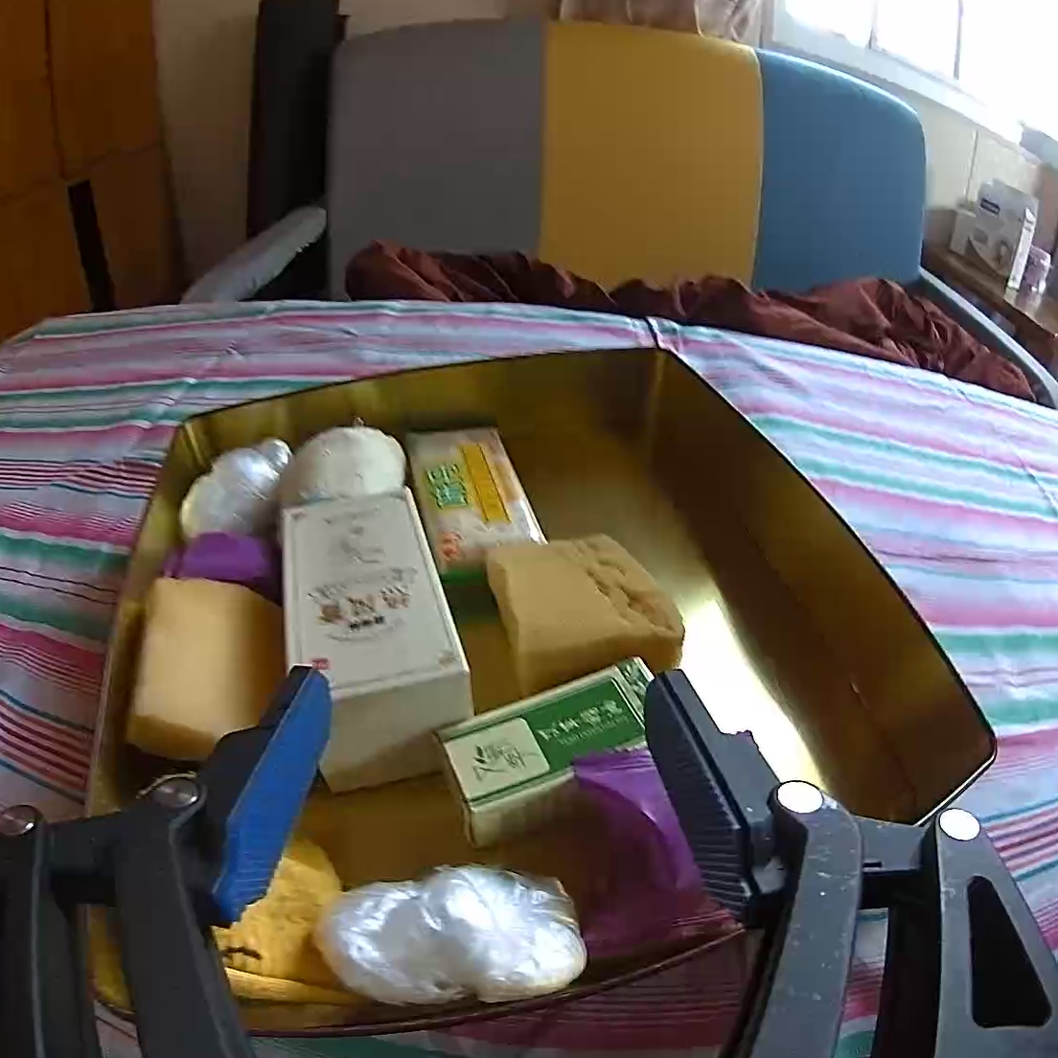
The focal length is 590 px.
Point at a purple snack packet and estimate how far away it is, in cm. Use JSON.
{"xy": [634, 911], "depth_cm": 14.2}
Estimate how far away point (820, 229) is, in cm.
82.4
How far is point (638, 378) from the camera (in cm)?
32.4
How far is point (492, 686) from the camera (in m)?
0.217
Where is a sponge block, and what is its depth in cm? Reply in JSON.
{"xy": [214, 652], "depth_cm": 17.1}
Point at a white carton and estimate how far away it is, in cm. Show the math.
Location: (369, 617)
Edge pixels: (287, 663), (448, 613)
Apparent size = √((448 − 287)² + (663 − 613)²) = 169 px
Real size ≈ 5.0 cm
Depth = focal length × real size / apparent size = 590 × 5.0 / 169 = 17.5 cm
